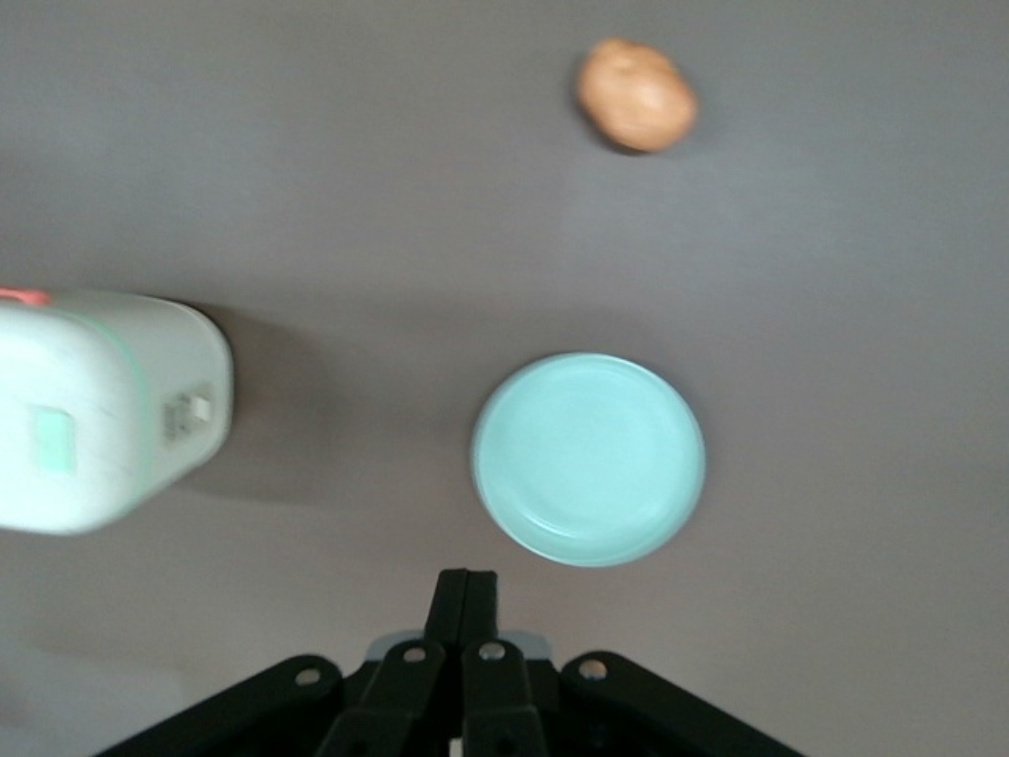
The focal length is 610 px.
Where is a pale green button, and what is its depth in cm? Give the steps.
Pixel: (54, 425)
Endpoints: (35, 440), (74, 440)
Span in pixels = 74 − 35 = 39 px
True span ≈ 2.6 cm
Depth = focal length × true span ÷ span in pixels = 610 × 2.6 ÷ 39 = 40.7 cm
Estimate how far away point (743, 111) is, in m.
0.494
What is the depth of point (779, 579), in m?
0.577
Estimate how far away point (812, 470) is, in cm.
55.2
